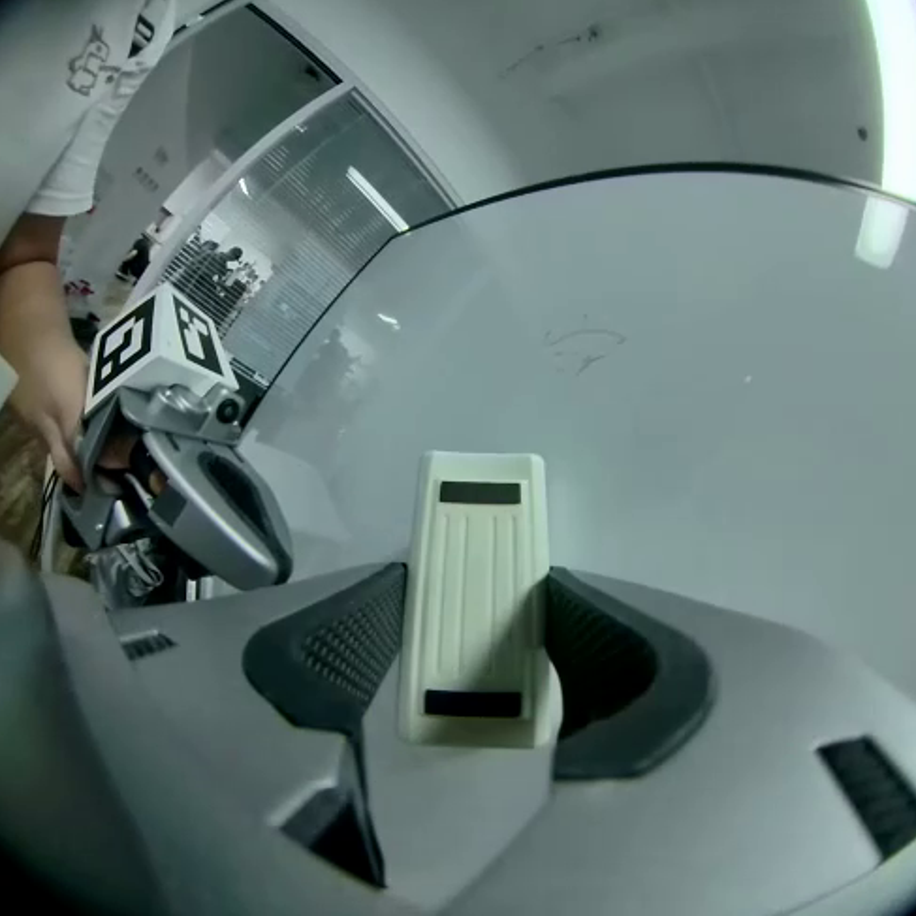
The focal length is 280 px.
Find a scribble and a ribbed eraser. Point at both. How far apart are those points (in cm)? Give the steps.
Scribble: at (587, 345), depth: about 16.5 cm
Ribbed eraser: at (478, 572), depth: about 10.7 cm
Offset in the image plane: about 12.8 cm
Depth offset = 16.5 - 10.7 = 5.8 cm
Straight-line distance = sqrt(offset in the image plane^2 + depth offset^2) = sqrt(12.8^2 + 5.8^2) = 14.1 cm
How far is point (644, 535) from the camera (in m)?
0.105
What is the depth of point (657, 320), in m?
0.145
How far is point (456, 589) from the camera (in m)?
0.105
